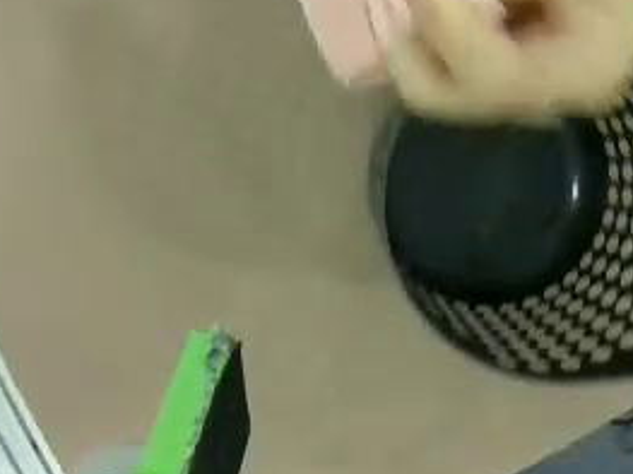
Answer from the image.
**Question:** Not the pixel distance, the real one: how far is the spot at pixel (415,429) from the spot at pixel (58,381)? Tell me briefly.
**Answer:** approx 30.0 cm

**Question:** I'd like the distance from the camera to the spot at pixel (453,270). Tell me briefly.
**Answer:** Maybe 71.3 cm.

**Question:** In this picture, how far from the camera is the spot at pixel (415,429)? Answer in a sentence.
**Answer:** The depth is 73.2 cm.

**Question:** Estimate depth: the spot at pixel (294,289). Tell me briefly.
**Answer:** Maybe 70.7 cm.

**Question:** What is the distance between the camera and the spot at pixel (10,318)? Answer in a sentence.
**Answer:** It's about 68.4 cm away.

